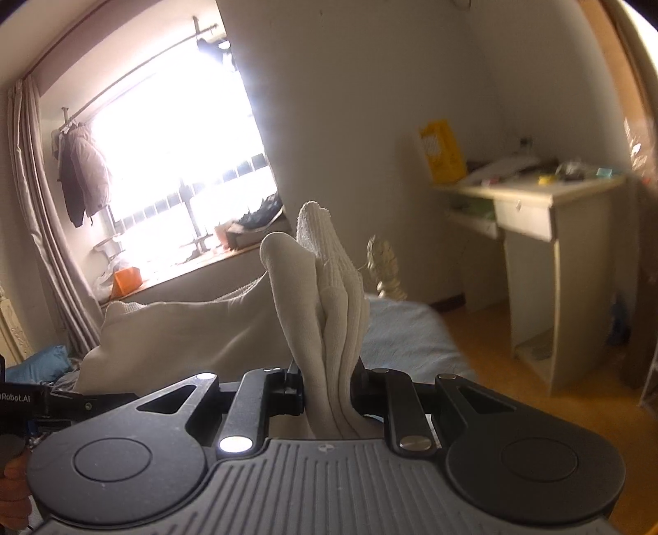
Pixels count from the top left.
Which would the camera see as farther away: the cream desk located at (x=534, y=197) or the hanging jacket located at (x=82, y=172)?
the hanging jacket
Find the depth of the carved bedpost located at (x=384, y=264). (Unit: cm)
79.9cm
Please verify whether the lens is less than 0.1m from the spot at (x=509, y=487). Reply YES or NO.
YES
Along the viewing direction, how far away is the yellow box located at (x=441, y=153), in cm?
108.4cm
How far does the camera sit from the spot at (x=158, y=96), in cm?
169.9cm
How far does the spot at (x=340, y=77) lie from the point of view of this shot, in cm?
119.5cm
